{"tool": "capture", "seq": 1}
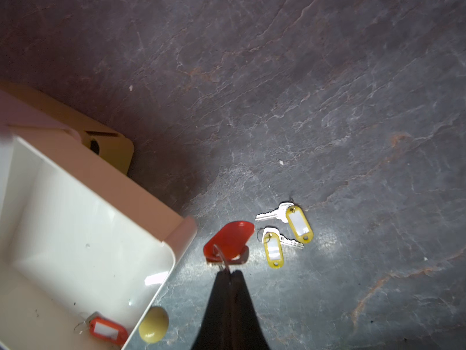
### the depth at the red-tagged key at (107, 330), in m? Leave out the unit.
0.237

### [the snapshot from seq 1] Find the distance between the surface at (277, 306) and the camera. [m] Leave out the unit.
0.278

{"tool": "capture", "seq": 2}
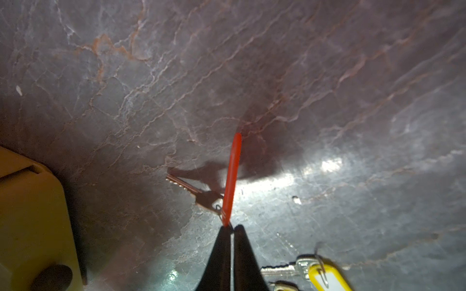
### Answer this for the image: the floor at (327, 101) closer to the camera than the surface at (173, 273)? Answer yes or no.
Yes

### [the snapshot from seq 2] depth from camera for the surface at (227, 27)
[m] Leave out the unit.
0.085

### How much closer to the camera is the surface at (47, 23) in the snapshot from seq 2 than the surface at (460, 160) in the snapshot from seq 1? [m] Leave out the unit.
0.111

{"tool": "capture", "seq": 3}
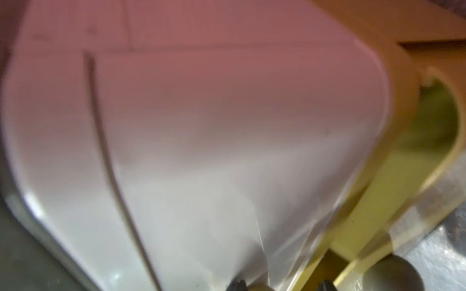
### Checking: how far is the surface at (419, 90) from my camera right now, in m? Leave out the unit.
0.057

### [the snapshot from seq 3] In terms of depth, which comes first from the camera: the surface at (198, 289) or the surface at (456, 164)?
surface at (456, 164)

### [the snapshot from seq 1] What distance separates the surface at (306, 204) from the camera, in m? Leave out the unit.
0.254

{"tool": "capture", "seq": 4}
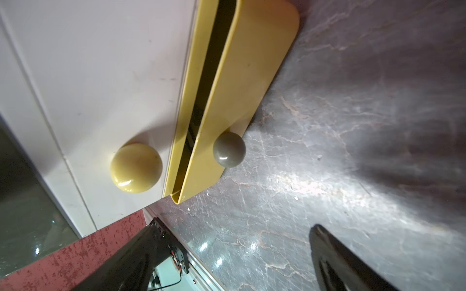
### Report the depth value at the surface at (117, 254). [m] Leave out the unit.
0.072

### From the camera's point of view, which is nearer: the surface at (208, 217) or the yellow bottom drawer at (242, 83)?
yellow bottom drawer at (242, 83)

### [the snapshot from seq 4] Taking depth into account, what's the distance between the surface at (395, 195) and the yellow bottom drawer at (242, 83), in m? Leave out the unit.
0.114

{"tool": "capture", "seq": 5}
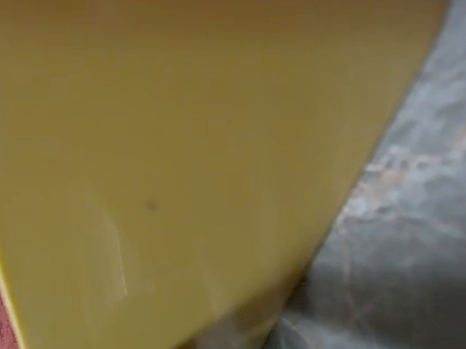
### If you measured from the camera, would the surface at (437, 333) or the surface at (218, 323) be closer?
surface at (437, 333)

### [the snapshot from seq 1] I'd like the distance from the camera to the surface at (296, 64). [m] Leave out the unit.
0.235

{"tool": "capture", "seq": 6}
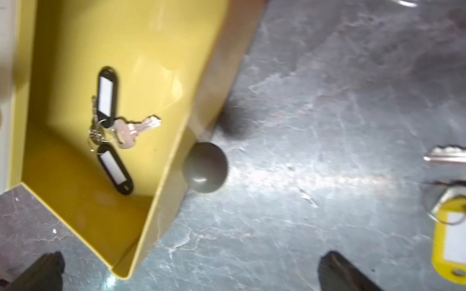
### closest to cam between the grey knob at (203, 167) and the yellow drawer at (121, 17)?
grey knob

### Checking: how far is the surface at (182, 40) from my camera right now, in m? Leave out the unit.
0.173

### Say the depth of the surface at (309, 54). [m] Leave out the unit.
0.156

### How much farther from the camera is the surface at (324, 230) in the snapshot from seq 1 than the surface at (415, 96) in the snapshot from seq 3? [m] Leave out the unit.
0.197

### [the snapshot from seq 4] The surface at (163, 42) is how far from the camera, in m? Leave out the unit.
0.078

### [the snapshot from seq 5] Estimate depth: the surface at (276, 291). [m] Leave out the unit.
0.079

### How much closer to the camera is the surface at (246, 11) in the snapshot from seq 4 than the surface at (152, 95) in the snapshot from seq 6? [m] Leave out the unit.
0.122

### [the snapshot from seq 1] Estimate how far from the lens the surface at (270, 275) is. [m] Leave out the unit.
0.274

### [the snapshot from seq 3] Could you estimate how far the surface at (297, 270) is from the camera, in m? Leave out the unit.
0.118

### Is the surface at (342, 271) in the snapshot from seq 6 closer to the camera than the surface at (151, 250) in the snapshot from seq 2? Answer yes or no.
Yes

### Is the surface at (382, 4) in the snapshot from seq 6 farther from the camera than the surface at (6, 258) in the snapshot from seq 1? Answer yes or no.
No

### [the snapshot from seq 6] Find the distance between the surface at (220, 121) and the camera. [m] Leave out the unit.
0.190

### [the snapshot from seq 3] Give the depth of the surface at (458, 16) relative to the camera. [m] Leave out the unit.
0.093

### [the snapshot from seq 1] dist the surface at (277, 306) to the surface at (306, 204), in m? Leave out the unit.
0.142

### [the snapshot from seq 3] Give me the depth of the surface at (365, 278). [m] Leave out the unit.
0.113

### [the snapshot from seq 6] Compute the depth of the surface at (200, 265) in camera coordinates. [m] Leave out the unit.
0.251

